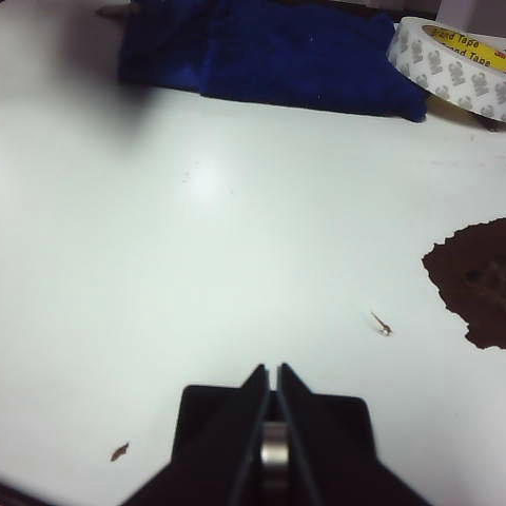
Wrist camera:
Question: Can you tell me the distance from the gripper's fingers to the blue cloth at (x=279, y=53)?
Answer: About 29.8 centimeters

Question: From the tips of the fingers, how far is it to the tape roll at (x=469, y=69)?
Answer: About 28.7 centimeters

